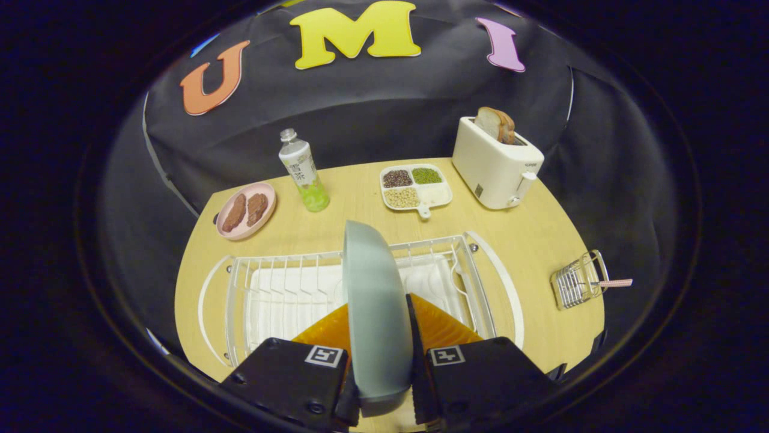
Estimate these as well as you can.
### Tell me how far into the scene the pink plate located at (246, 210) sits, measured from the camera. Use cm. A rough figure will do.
43 cm

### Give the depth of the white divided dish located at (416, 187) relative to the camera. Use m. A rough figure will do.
0.47 m

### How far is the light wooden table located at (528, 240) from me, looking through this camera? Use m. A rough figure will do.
0.37 m

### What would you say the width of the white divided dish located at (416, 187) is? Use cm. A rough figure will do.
17 cm

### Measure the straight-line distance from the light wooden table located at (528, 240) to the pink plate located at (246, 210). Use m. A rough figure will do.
0.74 m

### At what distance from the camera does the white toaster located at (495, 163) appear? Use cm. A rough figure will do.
33 cm

